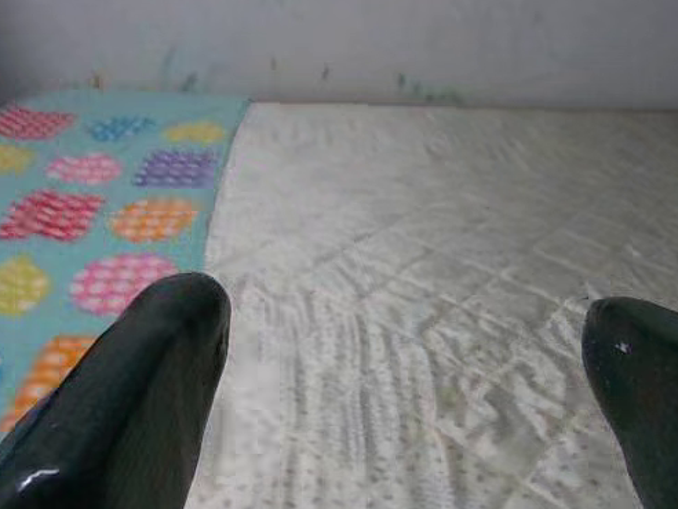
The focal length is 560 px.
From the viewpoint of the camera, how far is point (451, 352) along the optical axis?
60.9 centimetres

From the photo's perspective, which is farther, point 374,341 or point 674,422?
point 374,341

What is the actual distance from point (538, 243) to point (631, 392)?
768 mm

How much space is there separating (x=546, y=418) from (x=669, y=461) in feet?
1.644

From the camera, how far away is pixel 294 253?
2.544 feet

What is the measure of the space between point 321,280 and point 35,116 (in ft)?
2.442

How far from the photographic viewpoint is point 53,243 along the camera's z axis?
0.781m

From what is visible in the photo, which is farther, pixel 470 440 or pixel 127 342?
pixel 470 440

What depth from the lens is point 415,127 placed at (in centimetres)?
119.8

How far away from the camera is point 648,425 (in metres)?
0.079

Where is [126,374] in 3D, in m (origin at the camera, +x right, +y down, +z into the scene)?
(-0.026, 0.015, 0.069)

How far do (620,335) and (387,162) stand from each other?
0.972 metres

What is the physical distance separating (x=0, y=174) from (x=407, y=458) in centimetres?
80.0

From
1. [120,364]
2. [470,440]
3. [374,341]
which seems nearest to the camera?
[120,364]

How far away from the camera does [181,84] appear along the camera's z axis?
4.254ft

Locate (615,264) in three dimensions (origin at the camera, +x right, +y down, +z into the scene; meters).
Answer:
(0.392, 0.014, 0.772)

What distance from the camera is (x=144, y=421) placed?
6.7cm

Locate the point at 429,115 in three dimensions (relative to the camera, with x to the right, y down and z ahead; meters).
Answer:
(0.205, -0.313, 1.270)

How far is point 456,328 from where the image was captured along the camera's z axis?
64.3cm

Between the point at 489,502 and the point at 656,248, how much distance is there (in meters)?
0.543

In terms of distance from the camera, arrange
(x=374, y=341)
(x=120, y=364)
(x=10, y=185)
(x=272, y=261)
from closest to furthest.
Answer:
(x=120, y=364)
(x=374, y=341)
(x=272, y=261)
(x=10, y=185)

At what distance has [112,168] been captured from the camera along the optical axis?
3.151 ft

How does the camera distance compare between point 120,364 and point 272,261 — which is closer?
point 120,364
